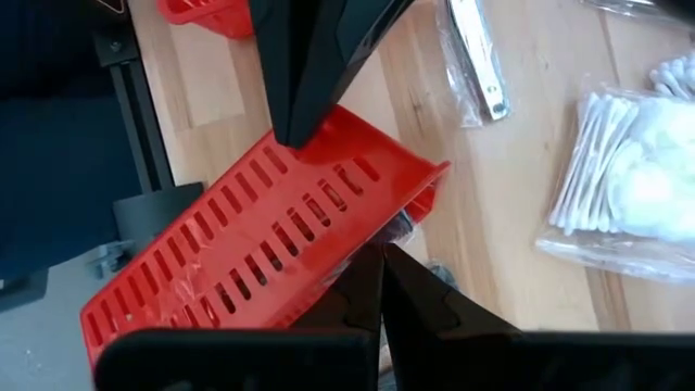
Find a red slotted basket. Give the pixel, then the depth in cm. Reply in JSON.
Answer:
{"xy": [261, 239], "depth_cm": 11.7}

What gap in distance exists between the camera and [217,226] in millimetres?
124

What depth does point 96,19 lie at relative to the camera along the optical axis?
0.663ft

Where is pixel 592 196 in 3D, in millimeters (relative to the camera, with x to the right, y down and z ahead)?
(138, 0, 198)

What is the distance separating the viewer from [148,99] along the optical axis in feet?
0.71

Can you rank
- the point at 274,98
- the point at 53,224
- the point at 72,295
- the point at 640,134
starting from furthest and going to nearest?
the point at 72,295 > the point at 53,224 > the point at 640,134 > the point at 274,98

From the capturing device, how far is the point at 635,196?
190mm

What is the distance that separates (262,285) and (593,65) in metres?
0.22

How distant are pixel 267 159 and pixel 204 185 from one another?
111 mm

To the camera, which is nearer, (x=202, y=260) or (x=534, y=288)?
(x=202, y=260)

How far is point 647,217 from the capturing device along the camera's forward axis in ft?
0.63

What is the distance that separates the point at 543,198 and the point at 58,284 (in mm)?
1392

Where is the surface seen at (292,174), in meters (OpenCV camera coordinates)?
(-0.019, -0.008, 0.120)

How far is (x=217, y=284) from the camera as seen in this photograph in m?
0.12

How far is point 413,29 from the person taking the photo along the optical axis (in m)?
0.21

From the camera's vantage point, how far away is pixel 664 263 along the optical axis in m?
0.20

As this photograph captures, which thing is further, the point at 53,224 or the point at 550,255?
the point at 53,224
